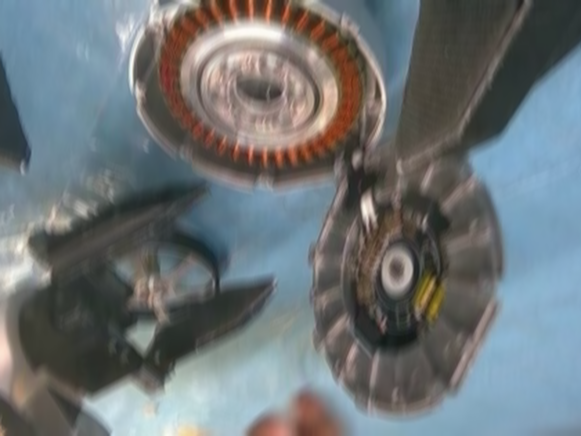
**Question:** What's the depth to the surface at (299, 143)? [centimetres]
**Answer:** 21.7 cm.

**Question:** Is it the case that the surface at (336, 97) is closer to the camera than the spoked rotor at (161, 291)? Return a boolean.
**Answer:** True

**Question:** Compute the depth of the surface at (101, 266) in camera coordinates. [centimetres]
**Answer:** 25.2 cm.

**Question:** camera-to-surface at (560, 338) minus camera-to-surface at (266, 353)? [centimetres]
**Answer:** -6.5 cm.

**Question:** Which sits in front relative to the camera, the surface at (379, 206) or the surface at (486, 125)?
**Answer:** The surface at (486, 125).

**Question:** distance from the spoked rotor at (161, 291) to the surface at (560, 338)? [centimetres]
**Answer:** 26.2 cm.

